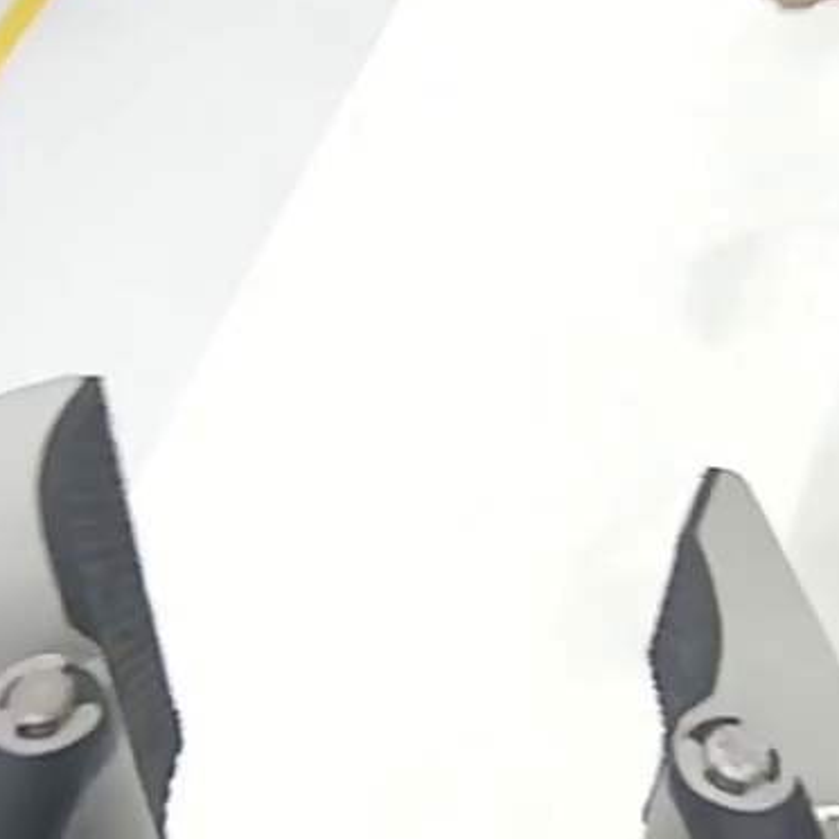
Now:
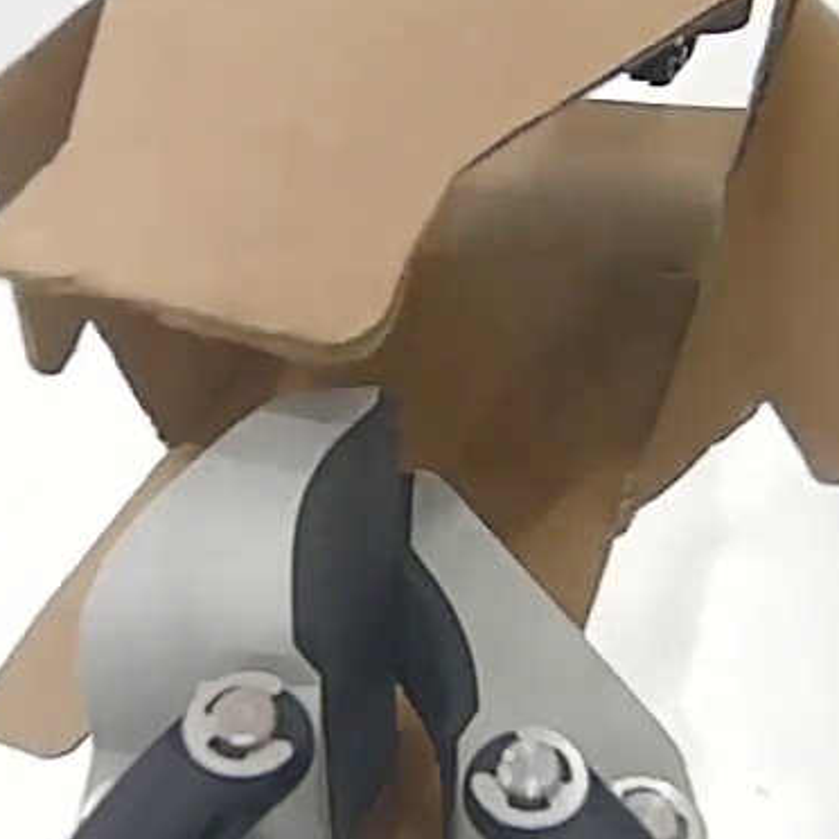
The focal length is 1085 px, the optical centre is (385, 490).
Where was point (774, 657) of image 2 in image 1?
out of view
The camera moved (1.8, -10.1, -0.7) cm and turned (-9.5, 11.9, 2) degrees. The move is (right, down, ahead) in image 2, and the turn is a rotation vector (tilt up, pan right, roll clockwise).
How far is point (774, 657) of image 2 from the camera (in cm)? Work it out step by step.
Same point in image 1: out of view, so can't triangulate
Estimated depth ≈ 44.5 cm
